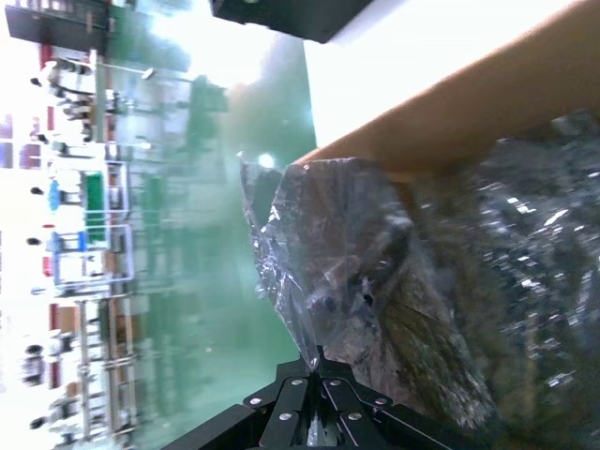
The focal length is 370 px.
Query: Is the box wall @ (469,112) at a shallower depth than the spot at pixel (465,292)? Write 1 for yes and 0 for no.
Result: 1
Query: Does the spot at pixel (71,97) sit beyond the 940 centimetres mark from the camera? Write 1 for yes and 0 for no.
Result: 0
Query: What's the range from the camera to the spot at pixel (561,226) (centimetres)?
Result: The spot at pixel (561,226) sits about 24.8 centimetres away.
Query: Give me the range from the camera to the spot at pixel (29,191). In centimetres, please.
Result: Looks like 623.2 centimetres.
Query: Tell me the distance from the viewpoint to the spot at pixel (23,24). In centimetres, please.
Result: 617.9 centimetres from the camera.
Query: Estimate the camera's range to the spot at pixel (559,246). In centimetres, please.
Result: Around 25.1 centimetres.
